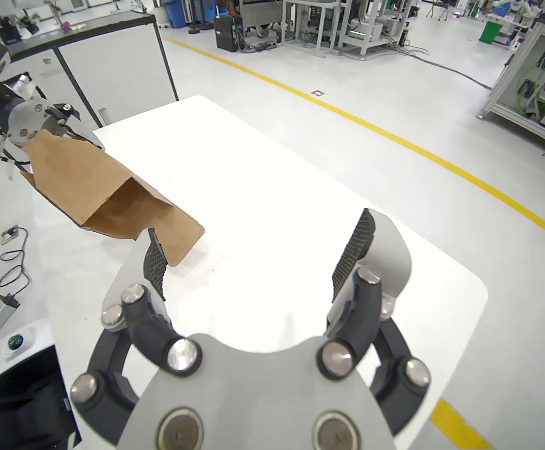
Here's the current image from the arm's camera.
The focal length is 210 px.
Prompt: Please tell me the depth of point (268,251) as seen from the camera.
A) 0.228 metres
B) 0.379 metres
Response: B

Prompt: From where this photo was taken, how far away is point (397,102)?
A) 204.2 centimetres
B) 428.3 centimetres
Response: A

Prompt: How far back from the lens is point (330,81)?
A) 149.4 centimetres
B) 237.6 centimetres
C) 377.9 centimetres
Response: B

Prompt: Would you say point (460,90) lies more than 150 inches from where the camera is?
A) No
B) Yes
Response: A

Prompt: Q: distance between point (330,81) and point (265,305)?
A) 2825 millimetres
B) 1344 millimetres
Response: A

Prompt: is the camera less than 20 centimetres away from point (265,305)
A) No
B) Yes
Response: A

